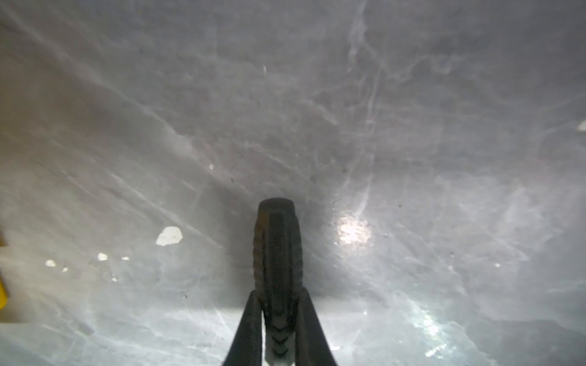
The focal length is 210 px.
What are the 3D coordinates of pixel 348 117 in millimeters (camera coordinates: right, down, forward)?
(24, -24, 78)

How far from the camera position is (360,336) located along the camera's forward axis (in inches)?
4.10

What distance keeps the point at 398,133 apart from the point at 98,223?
5.23 inches

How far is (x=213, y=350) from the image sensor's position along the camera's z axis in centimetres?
10.9

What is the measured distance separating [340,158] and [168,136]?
0.069 meters

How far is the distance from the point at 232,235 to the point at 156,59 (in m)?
0.071

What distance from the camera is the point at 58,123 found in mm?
82

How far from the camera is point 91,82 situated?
7.8cm

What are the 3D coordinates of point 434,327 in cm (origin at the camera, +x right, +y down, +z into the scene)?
(7.4, 6.7, 10.1)

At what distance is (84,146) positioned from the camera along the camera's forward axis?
3.29 inches

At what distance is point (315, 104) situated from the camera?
0.077 m

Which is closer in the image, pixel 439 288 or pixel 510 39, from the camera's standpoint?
pixel 510 39

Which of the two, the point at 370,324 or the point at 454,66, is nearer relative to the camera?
the point at 454,66

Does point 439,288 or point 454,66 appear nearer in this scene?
point 454,66

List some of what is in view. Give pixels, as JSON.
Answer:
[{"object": "black ribbed handle", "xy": [277, 247]}]

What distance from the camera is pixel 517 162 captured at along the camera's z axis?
80 millimetres

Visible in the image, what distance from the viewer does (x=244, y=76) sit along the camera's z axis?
0.075m

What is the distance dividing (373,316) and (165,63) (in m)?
0.137
